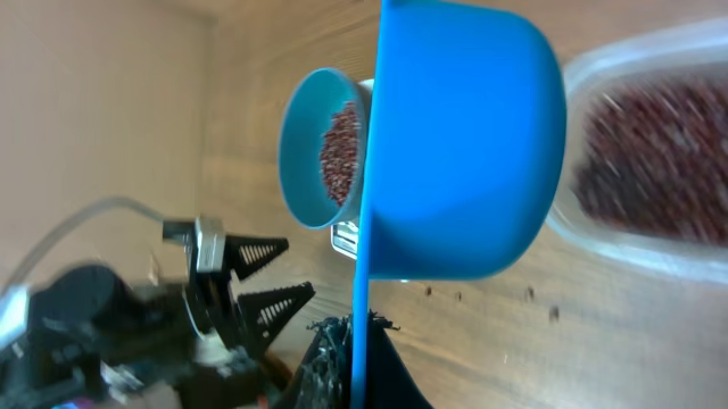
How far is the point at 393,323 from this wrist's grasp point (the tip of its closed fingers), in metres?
0.36

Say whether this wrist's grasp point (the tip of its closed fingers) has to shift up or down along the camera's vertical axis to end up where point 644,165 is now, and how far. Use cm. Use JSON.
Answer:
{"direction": "up", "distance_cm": 6.0}

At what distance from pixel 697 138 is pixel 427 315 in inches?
10.69

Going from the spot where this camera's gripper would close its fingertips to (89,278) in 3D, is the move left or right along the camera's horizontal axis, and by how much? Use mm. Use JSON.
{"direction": "left", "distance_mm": 223}

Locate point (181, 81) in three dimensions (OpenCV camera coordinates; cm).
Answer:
(-50.1, -34.1, 102.6)

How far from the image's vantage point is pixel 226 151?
0.94 m

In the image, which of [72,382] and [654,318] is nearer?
[654,318]

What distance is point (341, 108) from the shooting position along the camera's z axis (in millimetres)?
441

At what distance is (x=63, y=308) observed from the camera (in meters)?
0.28

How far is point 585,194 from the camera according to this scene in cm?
27.5

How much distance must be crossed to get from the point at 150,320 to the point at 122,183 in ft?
2.60

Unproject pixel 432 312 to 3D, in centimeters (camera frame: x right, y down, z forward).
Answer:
(7.6, 11.7, 39.0)

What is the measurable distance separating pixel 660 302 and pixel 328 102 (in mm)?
359

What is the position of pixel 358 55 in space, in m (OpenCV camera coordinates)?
(-0.003, -0.204, 0.508)

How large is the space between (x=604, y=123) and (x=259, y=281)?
653 millimetres

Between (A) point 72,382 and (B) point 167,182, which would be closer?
(A) point 72,382

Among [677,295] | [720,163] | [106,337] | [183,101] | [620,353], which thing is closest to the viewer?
[720,163]

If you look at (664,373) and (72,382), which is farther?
(72,382)

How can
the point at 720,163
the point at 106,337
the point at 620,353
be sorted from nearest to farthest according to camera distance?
the point at 720,163, the point at 620,353, the point at 106,337

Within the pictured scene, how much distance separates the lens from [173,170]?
1.04 m

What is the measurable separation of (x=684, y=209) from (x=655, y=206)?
0.01 m

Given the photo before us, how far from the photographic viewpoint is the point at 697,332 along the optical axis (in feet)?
0.74

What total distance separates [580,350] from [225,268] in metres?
0.33

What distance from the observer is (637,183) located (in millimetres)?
245

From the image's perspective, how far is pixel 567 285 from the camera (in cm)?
28.5

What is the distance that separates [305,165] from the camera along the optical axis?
0.46 metres

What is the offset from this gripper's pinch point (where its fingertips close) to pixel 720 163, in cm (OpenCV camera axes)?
(20.6, -5.8, 11.4)
